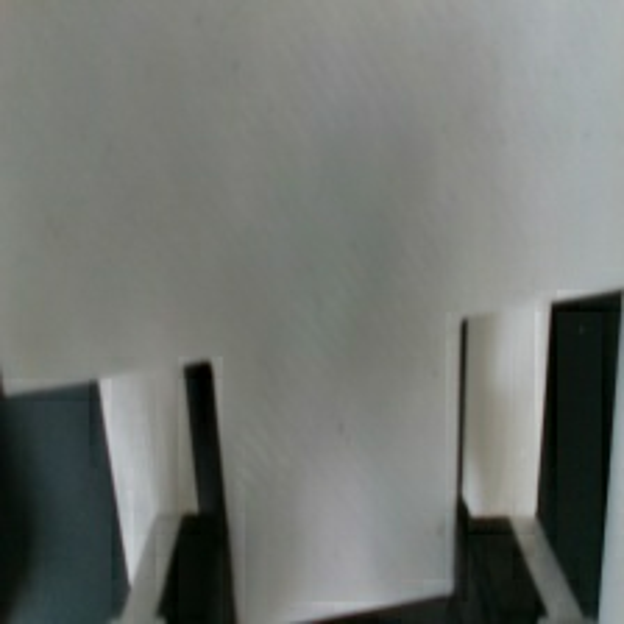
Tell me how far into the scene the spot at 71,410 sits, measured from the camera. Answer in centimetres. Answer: The camera's distance to the spot at 71,410 comes out to 8.5 centimetres.
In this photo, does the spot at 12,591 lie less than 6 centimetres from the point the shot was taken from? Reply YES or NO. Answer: NO
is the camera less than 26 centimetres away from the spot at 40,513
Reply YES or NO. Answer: YES
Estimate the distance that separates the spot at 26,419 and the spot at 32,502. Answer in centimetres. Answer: The Euclidean distance from the spot at 26,419 to the spot at 32,502 measures 1.3 centimetres.
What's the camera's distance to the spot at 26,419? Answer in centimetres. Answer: From the look of it, the spot at 26,419 is 9.9 centimetres from the camera.
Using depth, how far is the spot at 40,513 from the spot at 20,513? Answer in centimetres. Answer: The spot at 20,513 lies at a distance from the spot at 40,513 of about 0.5 centimetres.
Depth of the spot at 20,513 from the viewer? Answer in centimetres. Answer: The camera sees the spot at 20,513 at a depth of 10.4 centimetres.
